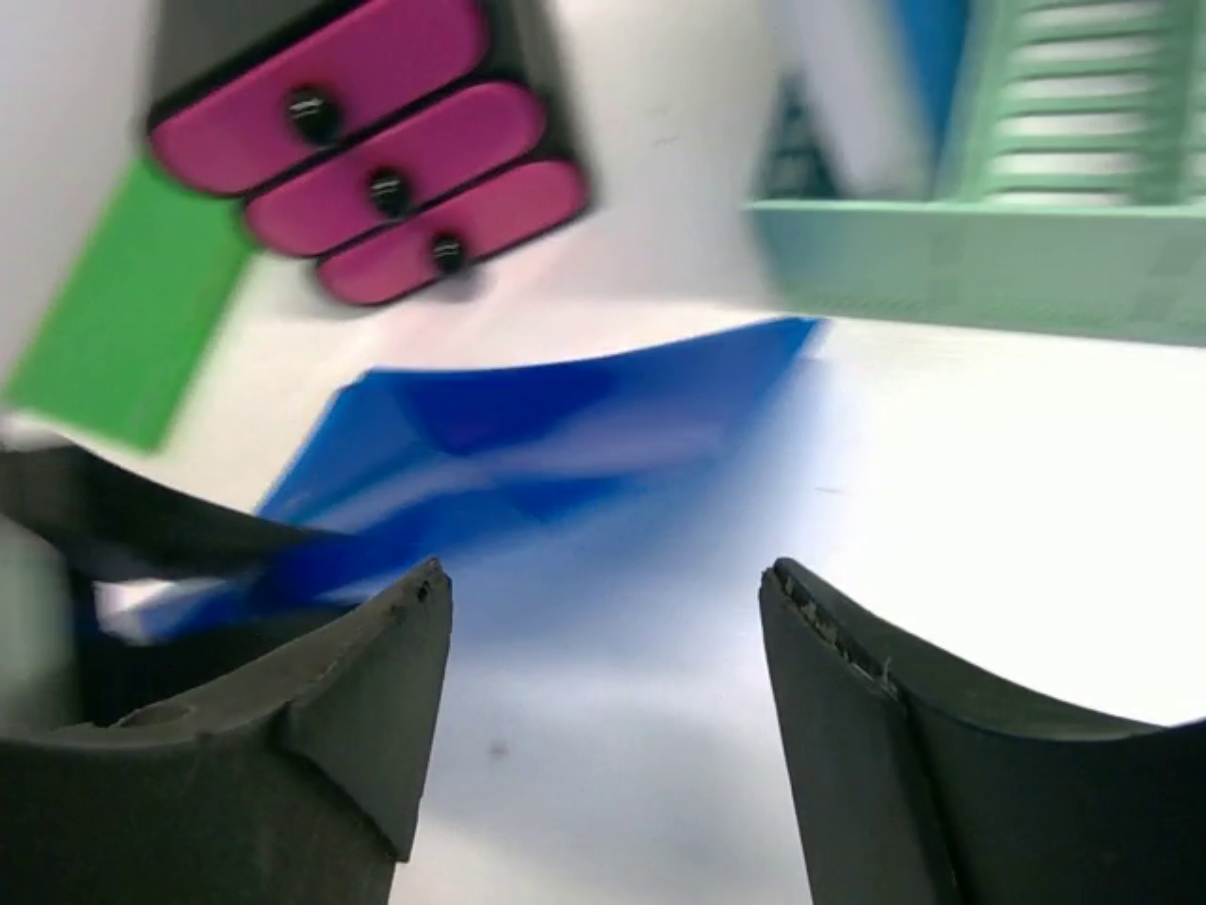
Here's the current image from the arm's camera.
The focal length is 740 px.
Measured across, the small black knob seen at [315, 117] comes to 0.024 m.
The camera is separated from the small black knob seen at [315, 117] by 0.343 m.
